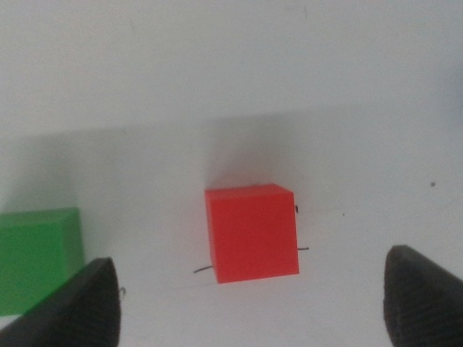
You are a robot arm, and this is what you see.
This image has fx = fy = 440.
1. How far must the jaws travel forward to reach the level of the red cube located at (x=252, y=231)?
Roughly 111 mm ahead of the tips.
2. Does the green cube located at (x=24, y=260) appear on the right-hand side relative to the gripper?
No.
